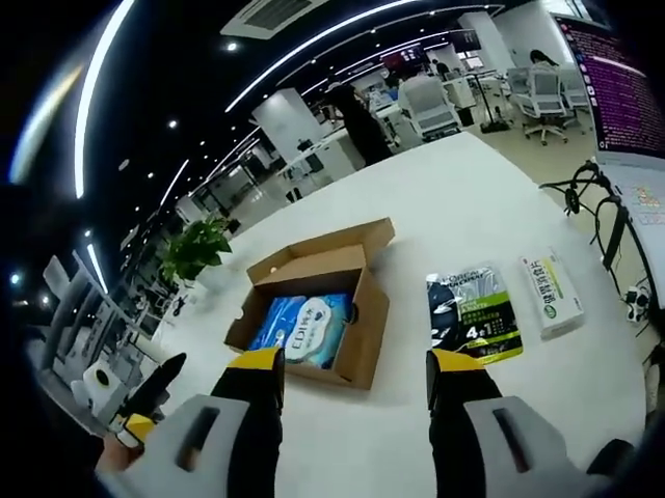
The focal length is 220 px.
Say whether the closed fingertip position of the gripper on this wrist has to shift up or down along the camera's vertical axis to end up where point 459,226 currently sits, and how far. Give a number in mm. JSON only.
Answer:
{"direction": "up", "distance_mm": 109}

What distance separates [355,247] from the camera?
0.463 m

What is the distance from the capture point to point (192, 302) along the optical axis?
0.973 metres

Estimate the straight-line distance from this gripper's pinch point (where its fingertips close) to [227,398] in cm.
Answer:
9.1

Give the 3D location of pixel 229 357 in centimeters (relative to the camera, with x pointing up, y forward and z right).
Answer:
(-26.9, 45.9, -31.4)

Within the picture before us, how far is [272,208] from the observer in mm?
4388

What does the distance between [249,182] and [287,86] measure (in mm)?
2789

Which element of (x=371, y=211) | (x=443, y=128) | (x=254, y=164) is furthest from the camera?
(x=254, y=164)

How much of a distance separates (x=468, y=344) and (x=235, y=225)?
5.465 metres

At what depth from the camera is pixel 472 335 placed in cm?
23.4

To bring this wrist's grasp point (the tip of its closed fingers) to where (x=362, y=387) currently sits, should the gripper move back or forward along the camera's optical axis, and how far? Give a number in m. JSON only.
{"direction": "forward", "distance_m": 0.125}

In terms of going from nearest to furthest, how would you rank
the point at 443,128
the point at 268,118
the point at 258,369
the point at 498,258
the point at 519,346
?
the point at 258,369 < the point at 519,346 < the point at 498,258 < the point at 443,128 < the point at 268,118

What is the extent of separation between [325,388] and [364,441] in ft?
0.355

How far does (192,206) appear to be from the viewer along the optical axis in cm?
475.5

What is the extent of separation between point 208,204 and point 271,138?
247.9cm

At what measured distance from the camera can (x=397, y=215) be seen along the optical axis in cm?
53.4

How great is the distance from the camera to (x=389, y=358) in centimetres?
28.0

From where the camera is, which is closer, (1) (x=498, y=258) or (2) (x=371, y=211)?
(1) (x=498, y=258)

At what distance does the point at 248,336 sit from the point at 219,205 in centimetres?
593.3

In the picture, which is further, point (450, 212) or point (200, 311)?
point (200, 311)

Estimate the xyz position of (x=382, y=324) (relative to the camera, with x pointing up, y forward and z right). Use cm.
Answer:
(-10.7, 31.9, 5.0)

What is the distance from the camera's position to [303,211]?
948 millimetres

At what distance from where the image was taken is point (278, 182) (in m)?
4.823

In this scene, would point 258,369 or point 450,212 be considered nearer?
point 258,369

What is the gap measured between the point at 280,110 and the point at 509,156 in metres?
5.106

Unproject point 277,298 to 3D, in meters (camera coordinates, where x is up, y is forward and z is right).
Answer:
(-0.094, 0.440, -0.153)

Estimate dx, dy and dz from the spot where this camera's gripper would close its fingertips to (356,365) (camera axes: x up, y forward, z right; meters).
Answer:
(-0.082, 0.116, -0.003)
